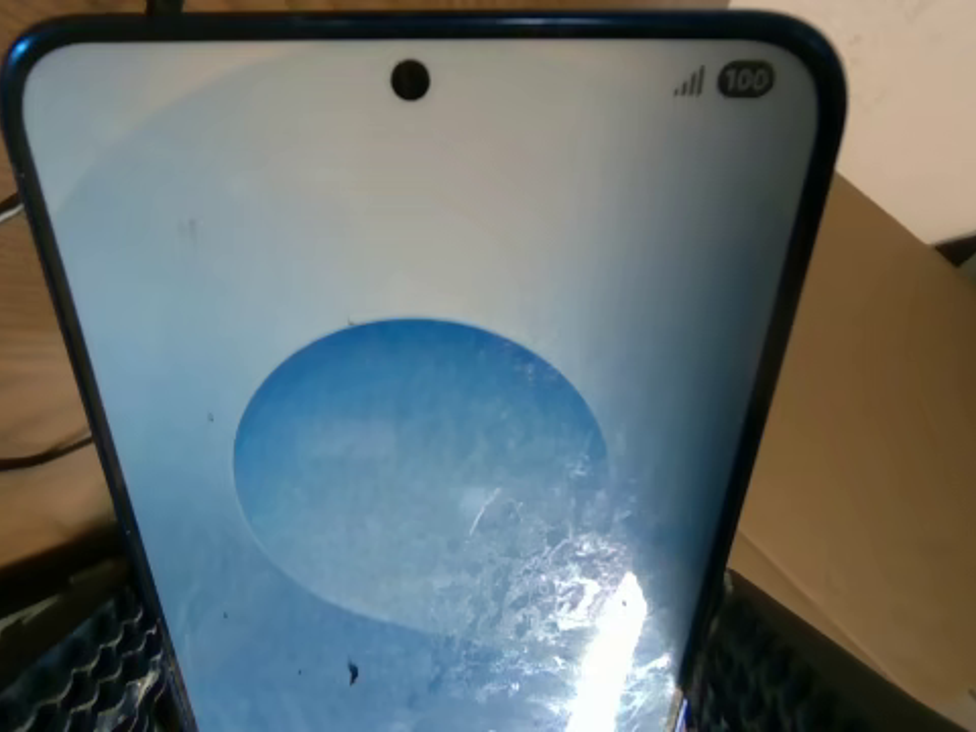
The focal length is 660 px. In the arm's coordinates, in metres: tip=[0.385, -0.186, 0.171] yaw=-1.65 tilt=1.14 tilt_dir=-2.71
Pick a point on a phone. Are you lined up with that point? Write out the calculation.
Phone: pixel (423, 234)
Where the gripper would land, going straight down: (429, 600)
Offset right in the image ≈ 0.029 m
Offset up in the image ≈ 0.038 m
Image right, in the arm's axes = (cos(yaw), sin(yaw)) = (cos(-1.65), sin(-1.65)) = (-0.079, -0.997)
Image up, in the arm's axes = (-sin(yaw), cos(yaw)) = (0.997, -0.079)
Move = offset right * image right + offset up * image up = 0.029 * (-0.079, -0.997) + 0.038 * (0.997, -0.079) = (0.036, -0.032) m
New position = tip + move = (0.385, -0.186) + (0.036, -0.032) = (0.421, -0.218) m
Length of the move = sqrt(0.036^2 + (-0.032)^2) = 0.048 m
Lined up (within 0.02 m)? 0.048 >= 0.02, so no
